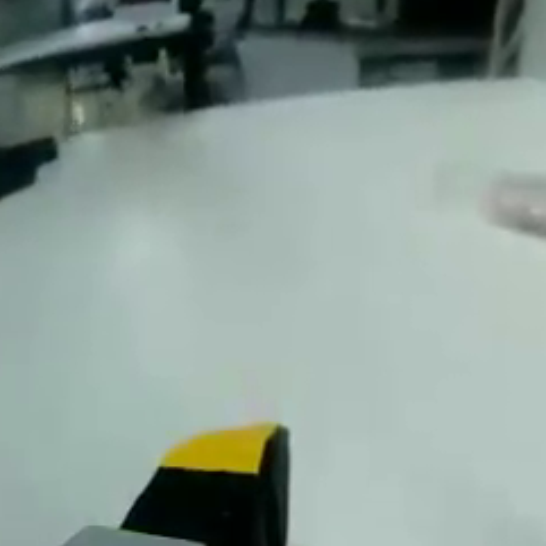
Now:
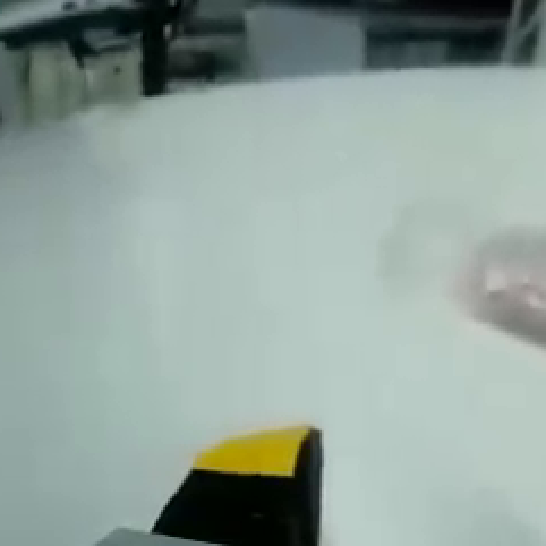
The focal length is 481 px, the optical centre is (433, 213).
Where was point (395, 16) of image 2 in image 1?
[383, 42]
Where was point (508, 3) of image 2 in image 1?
[489, 24]
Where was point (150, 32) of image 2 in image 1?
[190, 55]
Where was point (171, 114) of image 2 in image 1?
[226, 121]
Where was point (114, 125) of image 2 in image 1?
[179, 130]
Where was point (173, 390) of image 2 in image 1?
[308, 268]
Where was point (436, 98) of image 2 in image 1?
[440, 104]
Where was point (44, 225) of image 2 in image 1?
[155, 193]
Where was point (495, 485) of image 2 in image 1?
[526, 301]
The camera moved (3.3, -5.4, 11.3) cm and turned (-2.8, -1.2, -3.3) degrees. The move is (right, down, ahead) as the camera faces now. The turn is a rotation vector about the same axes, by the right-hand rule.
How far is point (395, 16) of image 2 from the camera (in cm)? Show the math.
In image 1: (383, 42)
Lens distortion: too large to triangulate
Depth by eye ≈ 202.1 cm
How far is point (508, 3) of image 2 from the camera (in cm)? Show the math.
In image 1: (489, 24)
Lens distortion: too large to triangulate
Depth by eye ≈ 251.3 cm
